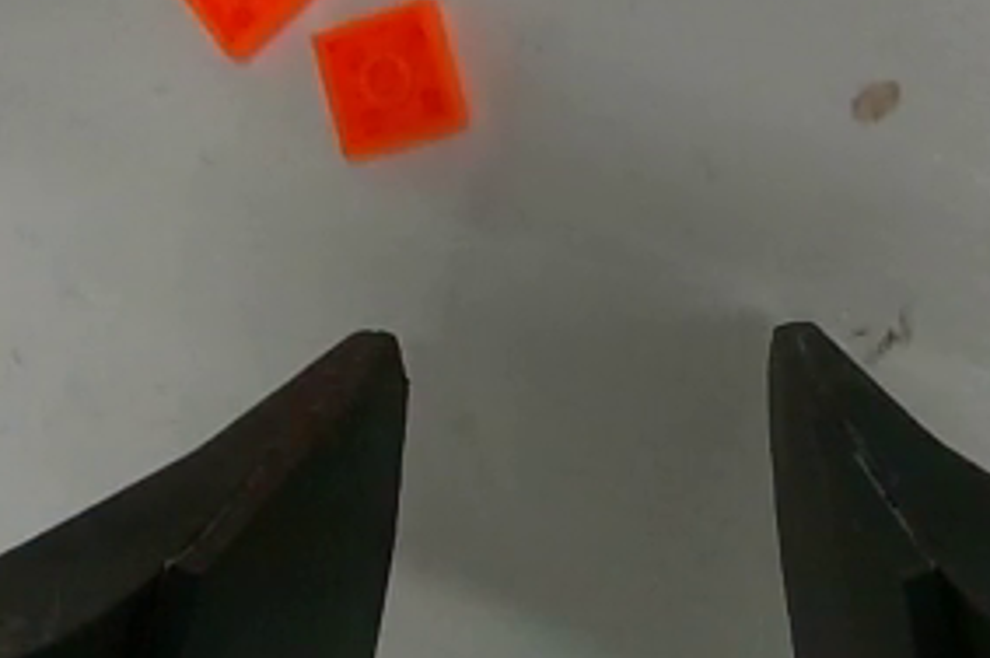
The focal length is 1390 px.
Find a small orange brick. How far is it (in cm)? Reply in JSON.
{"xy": [390, 71], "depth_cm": 16.8}
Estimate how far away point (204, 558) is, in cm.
8.6
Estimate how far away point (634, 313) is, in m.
0.163
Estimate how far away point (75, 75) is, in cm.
18.1
